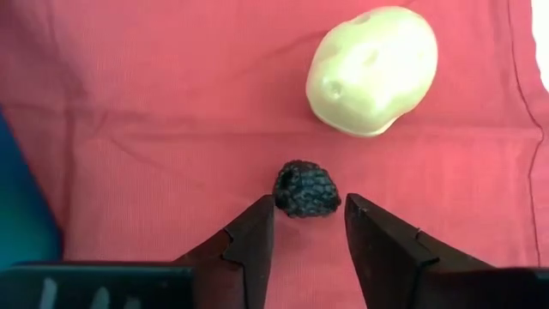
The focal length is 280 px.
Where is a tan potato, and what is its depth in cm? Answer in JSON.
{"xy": [373, 69], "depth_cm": 9.6}
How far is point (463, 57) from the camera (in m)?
0.140
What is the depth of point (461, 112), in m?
0.136
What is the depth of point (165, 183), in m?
0.116
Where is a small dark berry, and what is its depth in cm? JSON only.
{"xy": [306, 189], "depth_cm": 10.4}
